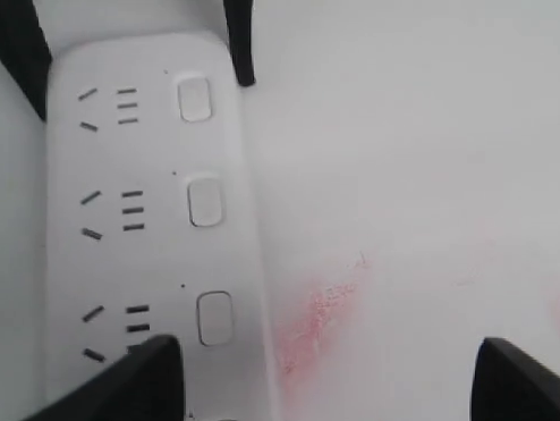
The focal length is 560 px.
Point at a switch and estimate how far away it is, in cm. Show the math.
Pixel: (213, 318)
Edge pixels: (213, 291), (217, 344)
Size in the image = sqrt((217 - 213)^2 + (344 - 291)^2) = 53 px
Physical size: about 1.8 cm
Depth = focal length * physical size / size in the image = 560 * 1.8 / 53 = 19.0 cm
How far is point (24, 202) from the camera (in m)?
0.226
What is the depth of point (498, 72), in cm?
25.1
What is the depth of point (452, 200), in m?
0.234
